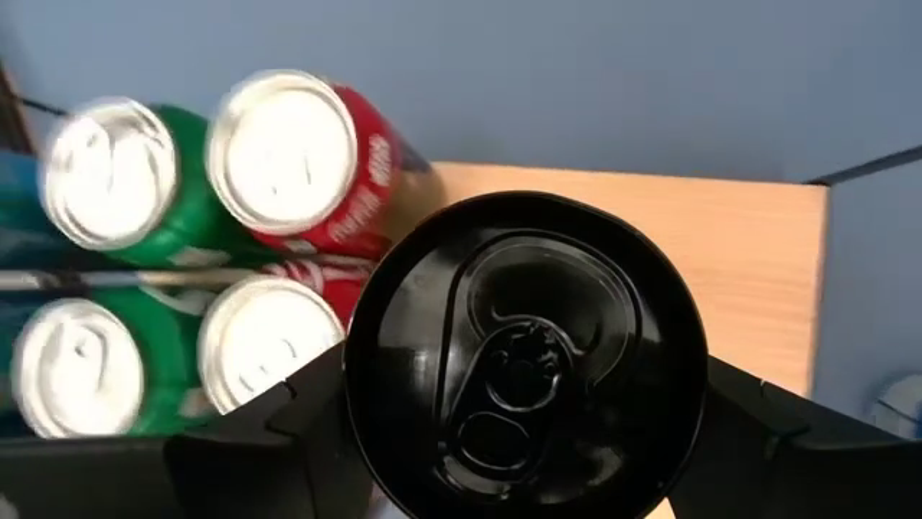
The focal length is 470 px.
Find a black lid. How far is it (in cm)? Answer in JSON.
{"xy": [526, 351], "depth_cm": 8.0}
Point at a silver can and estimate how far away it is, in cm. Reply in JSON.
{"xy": [270, 326], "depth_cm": 16.9}
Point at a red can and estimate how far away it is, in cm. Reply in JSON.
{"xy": [309, 153], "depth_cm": 16.7}
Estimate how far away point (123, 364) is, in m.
0.17
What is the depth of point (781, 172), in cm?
28.6
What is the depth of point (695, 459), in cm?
7.7
